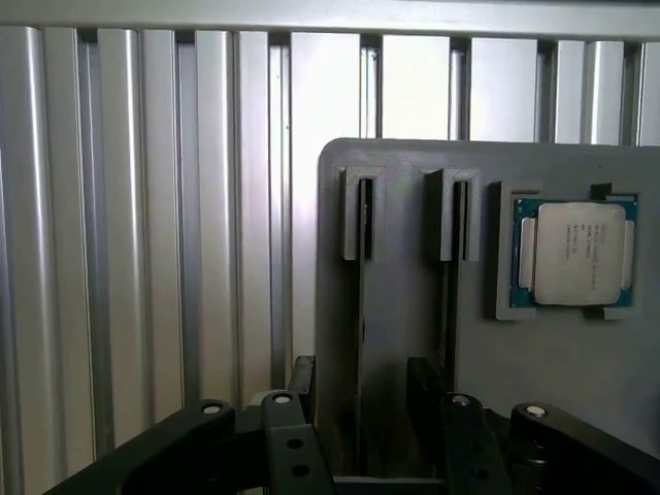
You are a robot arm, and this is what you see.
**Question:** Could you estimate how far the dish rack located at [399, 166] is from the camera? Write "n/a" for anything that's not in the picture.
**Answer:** n/a

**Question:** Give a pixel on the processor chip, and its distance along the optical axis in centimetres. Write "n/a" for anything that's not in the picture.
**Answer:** [573, 253], 16.4 centimeters

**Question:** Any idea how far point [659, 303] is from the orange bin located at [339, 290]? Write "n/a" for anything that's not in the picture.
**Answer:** n/a

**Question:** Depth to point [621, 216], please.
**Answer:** 16.4 centimeters

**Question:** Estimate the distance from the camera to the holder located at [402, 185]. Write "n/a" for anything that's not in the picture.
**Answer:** 17.3 centimeters

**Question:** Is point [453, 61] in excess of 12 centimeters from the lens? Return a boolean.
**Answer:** True

